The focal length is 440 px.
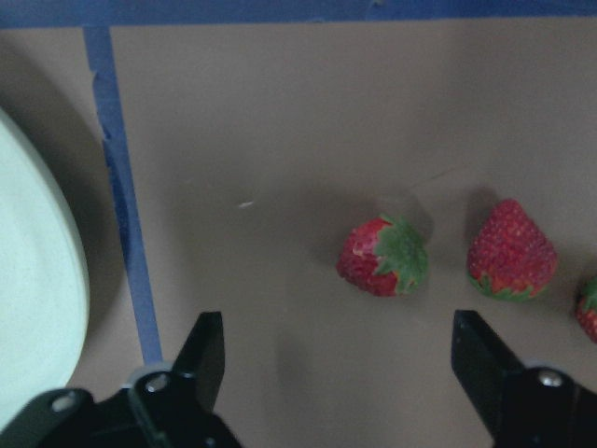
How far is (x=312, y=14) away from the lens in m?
0.15

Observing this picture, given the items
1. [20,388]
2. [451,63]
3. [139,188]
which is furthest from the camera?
[20,388]

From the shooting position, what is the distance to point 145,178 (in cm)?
17.6

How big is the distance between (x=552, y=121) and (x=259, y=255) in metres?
0.13

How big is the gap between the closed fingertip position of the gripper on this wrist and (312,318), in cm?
4.2

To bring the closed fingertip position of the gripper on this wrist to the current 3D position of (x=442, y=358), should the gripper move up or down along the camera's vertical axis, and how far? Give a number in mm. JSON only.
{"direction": "down", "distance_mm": 26}

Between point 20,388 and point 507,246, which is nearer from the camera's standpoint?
point 507,246

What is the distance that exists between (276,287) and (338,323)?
33mm

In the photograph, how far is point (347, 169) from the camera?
0.567ft

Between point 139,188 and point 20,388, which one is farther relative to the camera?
point 20,388

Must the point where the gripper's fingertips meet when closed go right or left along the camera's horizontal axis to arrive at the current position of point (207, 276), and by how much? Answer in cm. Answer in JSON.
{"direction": "left", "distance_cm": 5.5}

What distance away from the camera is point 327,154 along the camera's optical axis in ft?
0.56

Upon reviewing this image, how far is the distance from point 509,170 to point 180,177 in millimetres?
131

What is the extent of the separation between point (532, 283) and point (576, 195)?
4.5 cm

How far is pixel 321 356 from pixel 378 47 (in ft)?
0.45

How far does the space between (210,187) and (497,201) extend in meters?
0.12

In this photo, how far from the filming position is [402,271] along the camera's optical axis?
0.529ft

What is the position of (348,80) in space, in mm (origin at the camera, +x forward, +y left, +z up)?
(160, -16, 52)

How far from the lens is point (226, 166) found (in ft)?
0.57

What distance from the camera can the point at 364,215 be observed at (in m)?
0.18

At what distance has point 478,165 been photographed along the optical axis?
17.1cm

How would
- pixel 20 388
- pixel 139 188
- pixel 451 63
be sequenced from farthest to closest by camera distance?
pixel 20 388 → pixel 139 188 → pixel 451 63

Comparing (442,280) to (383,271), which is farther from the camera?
(442,280)

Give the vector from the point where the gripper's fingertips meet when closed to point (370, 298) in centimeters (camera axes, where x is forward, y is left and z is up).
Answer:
(3.6, -1.8, 0.5)

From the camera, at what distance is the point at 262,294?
7.72 inches

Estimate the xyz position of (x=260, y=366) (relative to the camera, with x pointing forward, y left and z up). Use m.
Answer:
(0.212, 0.022, -0.070)

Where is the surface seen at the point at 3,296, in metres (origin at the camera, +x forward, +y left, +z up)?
(0.193, 0.135, -0.033)
